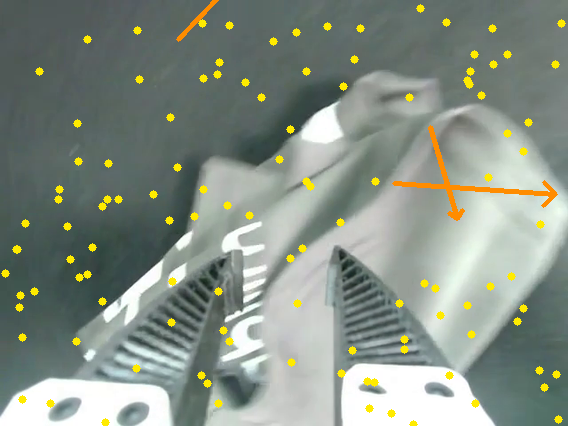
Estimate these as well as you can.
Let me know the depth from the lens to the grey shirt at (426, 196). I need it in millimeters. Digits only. 198
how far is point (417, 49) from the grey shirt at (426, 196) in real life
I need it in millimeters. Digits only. 75
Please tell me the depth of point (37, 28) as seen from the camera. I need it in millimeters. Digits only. 242
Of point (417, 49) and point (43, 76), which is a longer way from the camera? point (43, 76)
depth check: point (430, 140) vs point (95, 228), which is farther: point (95, 228)
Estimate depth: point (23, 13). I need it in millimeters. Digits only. 245
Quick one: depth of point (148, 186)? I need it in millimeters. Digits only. 226
